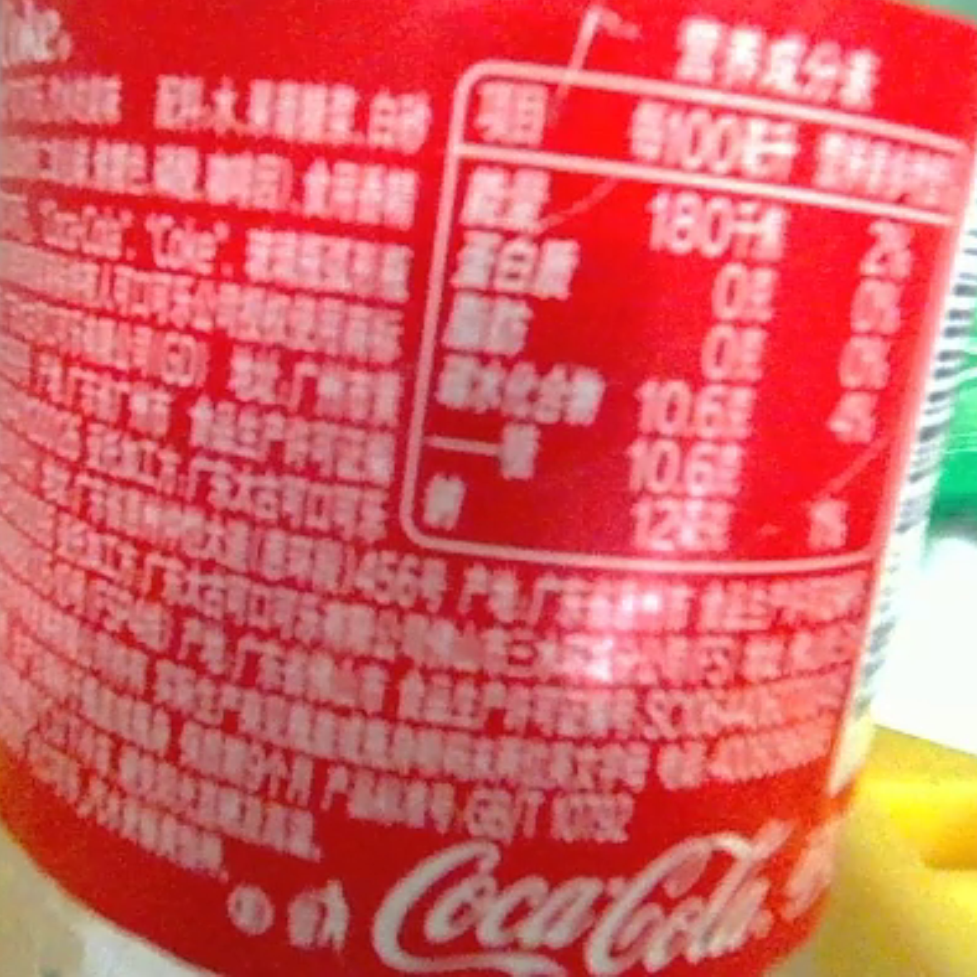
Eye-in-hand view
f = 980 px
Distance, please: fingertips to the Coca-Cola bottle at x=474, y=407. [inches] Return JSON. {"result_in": 2.2}
